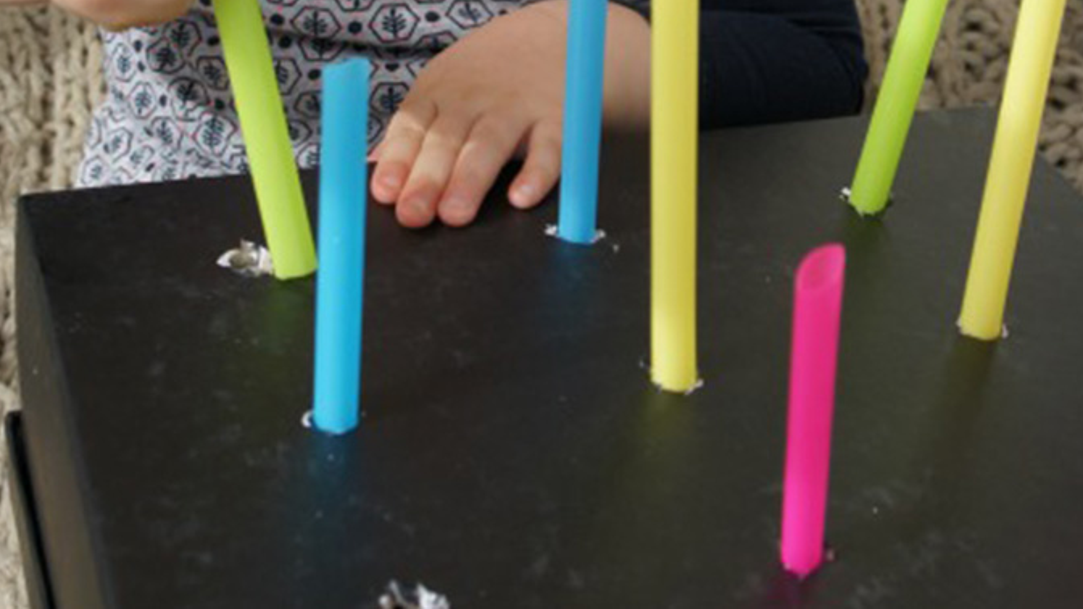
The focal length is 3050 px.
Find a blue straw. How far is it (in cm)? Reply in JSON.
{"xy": [342, 245], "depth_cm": 70.6}
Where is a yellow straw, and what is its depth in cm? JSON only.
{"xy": [674, 121], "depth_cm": 70.4}
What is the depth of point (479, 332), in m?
0.759
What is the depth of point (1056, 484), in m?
0.710
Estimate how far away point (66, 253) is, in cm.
78.7
